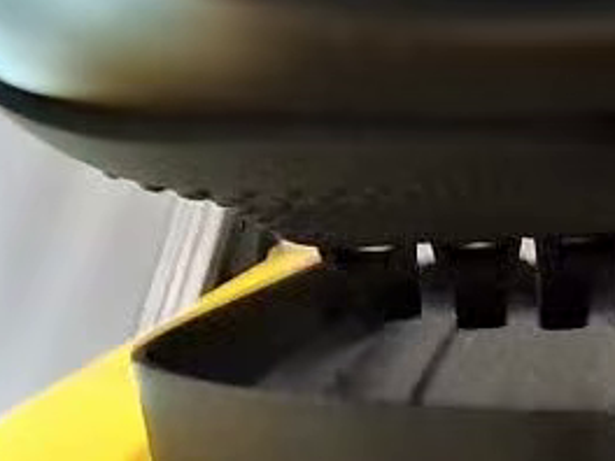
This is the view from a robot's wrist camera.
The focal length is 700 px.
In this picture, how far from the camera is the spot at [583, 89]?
Its depth is about 2.1 in.

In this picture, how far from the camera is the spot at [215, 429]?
Its depth is about 4.8 in.

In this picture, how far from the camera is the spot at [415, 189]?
Its depth is about 3.0 in.

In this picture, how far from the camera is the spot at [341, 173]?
Its depth is about 2.9 in.

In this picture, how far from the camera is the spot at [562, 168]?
Its depth is about 2.6 in.

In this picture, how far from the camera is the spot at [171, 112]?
Its depth is about 2.7 in.

